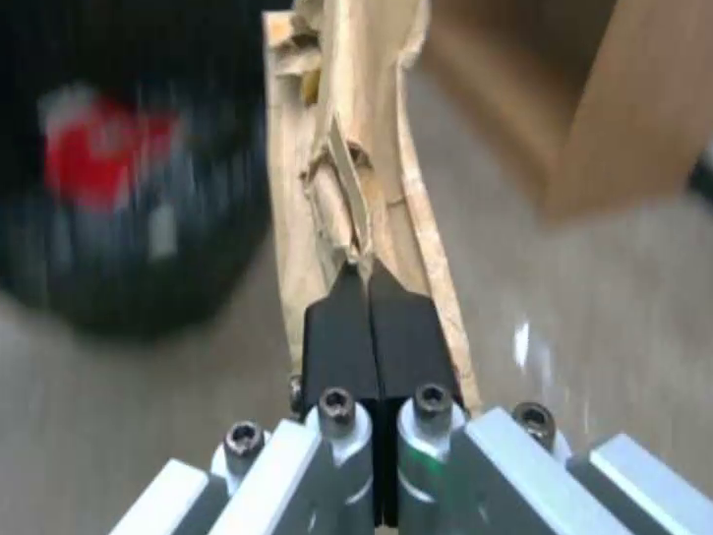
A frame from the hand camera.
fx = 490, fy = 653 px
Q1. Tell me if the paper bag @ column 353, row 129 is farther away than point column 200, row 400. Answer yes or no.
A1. no

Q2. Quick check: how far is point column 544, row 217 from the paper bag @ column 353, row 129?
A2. 570 millimeters or so.

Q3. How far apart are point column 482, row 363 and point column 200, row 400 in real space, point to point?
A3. It comes to 275 millimeters.

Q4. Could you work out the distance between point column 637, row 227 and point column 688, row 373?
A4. About 188 millimeters apart.

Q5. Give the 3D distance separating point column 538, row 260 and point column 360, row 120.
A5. Roughly 507 millimeters.

